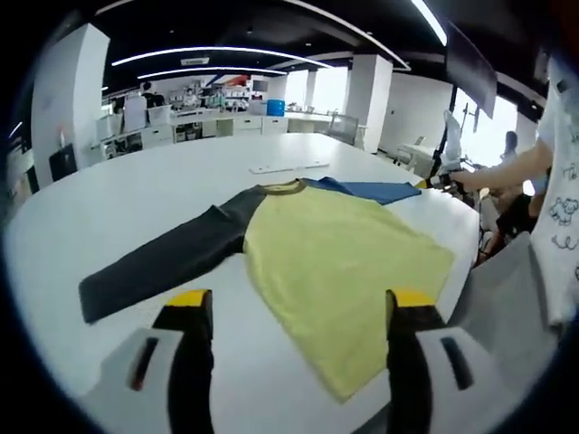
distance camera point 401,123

4.269 m.

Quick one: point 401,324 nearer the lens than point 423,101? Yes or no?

Yes.

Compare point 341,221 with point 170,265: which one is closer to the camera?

Point 170,265.

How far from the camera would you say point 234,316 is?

0.191 m.

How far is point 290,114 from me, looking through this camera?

3.146 m.

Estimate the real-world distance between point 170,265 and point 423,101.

5.627 m.

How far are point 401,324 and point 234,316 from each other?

0.187 m.

